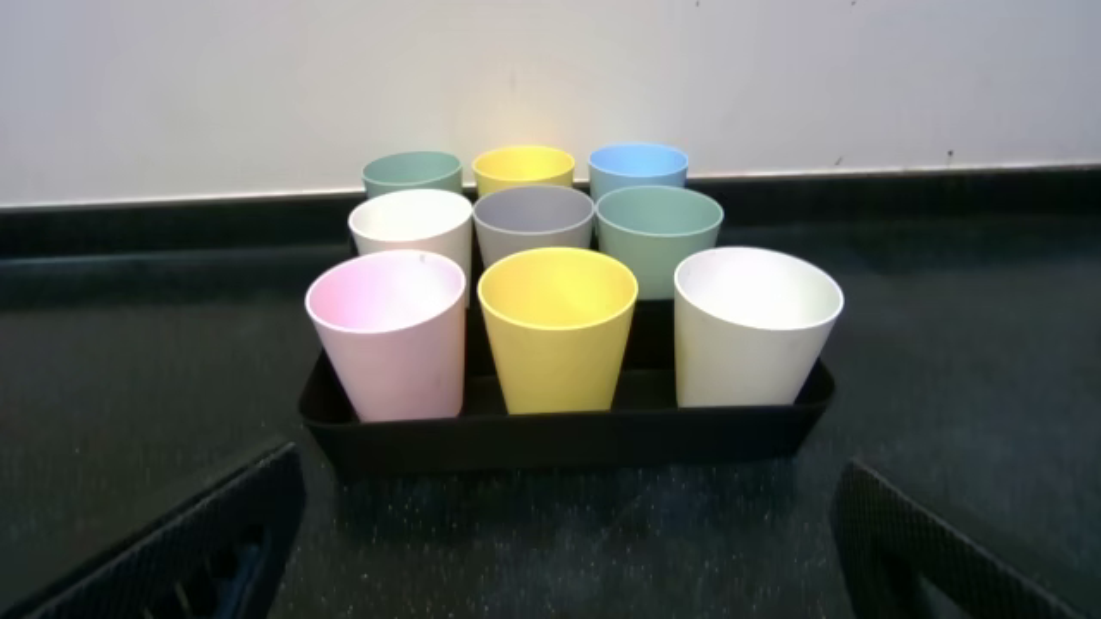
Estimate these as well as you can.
Suppose the image is mirrored across its vertical midline. Is the pink cup seen at (384, 300) then right or left of centre?
A) left
B) right
B) right
Suppose someone stood far beyond both objects, looking straight back toward the camera. Which would be farther from them, the pink cup seen at (384, 300) or the yellow cup seen at (513, 162)?
A) the yellow cup
B) the pink cup
B) the pink cup
To put the white cup seen at (759, 301) on the opposite side of the yellow cup seen at (513, 162) in the camera's view, should it be moved left or right?
A) left
B) right
A) left
Moving rightward in the image from the white cup seen at (759, 301), is the gripper heading toward or away from the yellow cup seen at (513, 162)?
A) away from
B) toward
A) away from
